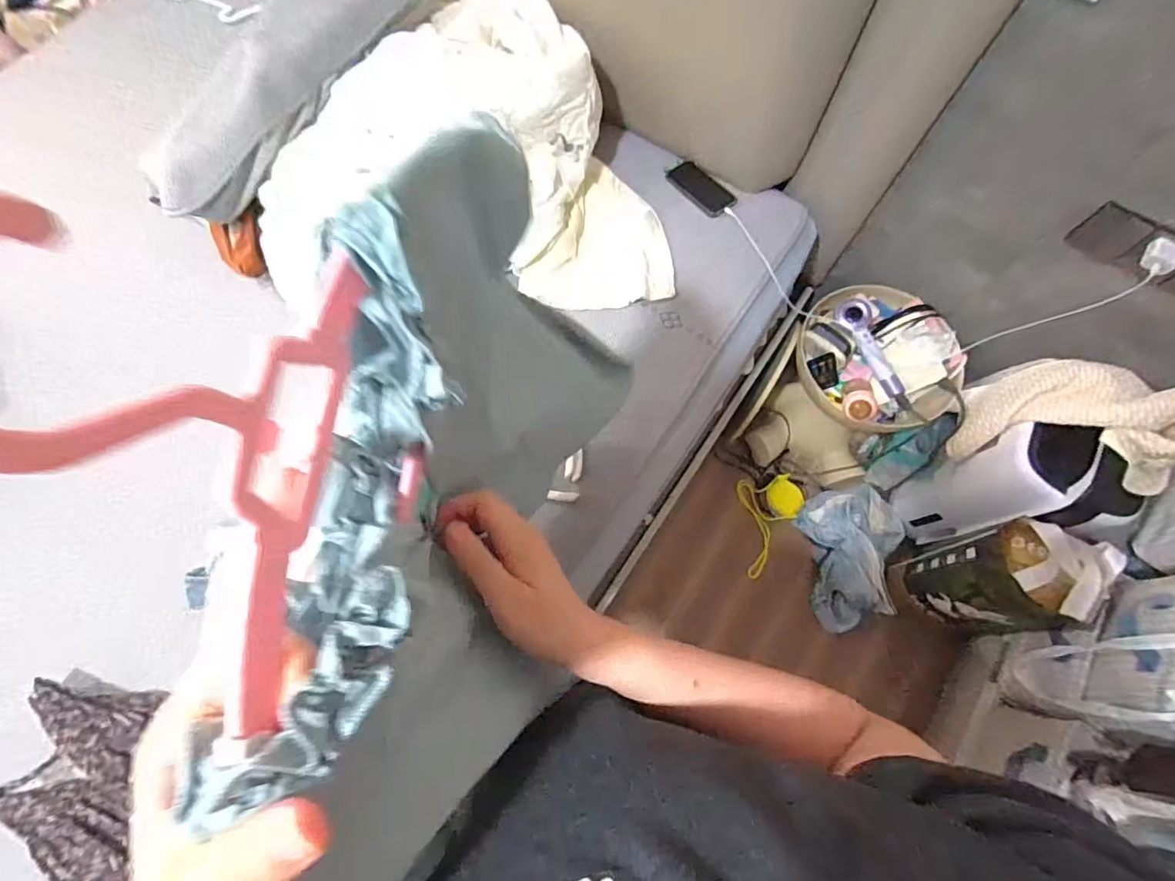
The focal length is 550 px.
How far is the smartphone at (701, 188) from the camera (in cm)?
114.3
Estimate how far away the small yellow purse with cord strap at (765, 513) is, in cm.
147.7
